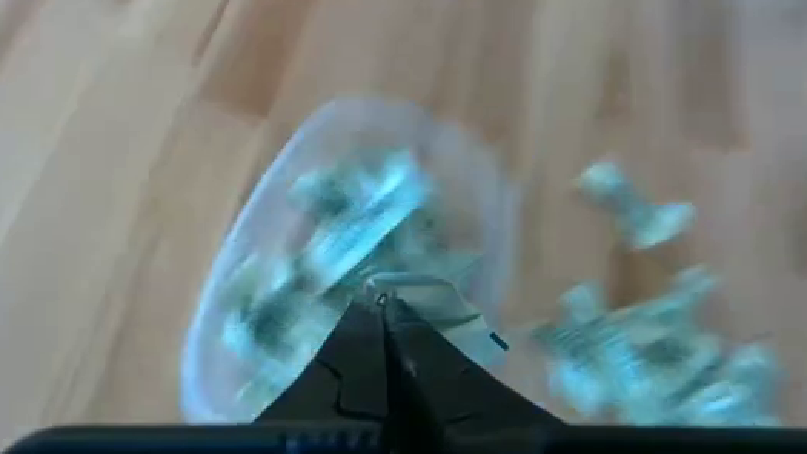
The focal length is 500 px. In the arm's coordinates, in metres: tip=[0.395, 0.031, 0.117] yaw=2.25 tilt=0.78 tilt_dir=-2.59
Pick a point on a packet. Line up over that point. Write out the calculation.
Packet: at (435, 285)
Going straight down, the gripper lands at: (330, 394)
Error right in the picture ~ 0.043 m
Error up in the picture ~ 0.042 m
Picture right, in the arm's axes = (cos(yaw), sin(yaw)) = (cos(2.25), sin(2.25)) = (-0.628, 0.778)
Picture up, in the arm's axes = (-sin(yaw), cos(yaw)) = (-0.778, -0.628)
Move = error right * picture right + error up * picture up = 0.043 * (-0.628, 0.778) + 0.042 * (-0.778, -0.628) = (-0.060, 0.007) m
Target = tip + move = (0.395, 0.031) + (-0.060, 0.007) = (0.335, 0.038) m
Distance to move = sqrt((-0.060)**2 + 0.007**2) = 0.060 m
Lined up to begin with (within 0.02 m)? 0.060 >= 0.02, so no
